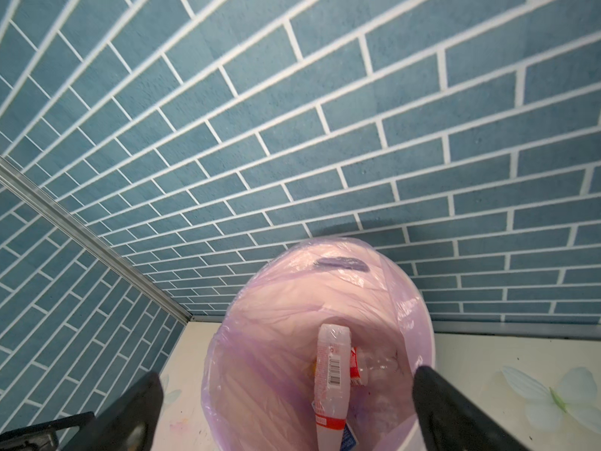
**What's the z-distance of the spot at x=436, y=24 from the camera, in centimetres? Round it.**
25

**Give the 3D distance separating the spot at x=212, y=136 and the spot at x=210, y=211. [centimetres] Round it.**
16

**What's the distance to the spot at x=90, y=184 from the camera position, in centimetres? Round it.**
53

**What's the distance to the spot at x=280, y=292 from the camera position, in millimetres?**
408

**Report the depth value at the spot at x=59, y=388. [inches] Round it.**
22

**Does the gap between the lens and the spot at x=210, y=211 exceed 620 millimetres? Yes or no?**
no

